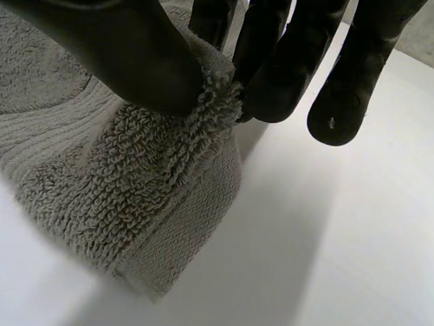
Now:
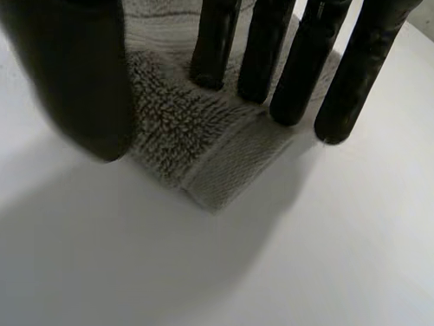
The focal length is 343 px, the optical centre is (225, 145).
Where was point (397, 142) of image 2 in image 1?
[354, 155]
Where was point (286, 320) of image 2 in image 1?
out of view
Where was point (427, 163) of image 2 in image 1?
[388, 169]
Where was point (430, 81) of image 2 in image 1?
[388, 85]
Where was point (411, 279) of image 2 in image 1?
[382, 292]
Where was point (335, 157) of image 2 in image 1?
[289, 184]
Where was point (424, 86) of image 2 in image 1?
[381, 91]
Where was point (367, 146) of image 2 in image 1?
[323, 166]
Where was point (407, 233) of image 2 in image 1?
[373, 245]
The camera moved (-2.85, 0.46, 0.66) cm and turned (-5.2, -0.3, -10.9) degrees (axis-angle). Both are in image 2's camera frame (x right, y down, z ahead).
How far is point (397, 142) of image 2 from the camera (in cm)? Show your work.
In image 1: (354, 155)
Lens distortion: small
With the camera's turn undone = (354, 155) rotated by (5.2, 0.3, 10.9) degrees = (355, 148)
Parallax in x = 355 - 397 = -42 px
Pixels from centre = 355 - 225 = 130 px
Depth = (focal length × move right - pixels from centre × move ahead) / parallax = (343 × (-2.85) - 130 × 0.66) / (-42) = (-977.55 - 85.8) / (-42) = -1063.35 / (-42) = 25.3 cm
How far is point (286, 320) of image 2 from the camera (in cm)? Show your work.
In image 1: out of view, so can't triangulate
Estimated depth ≈ 13.8 cm
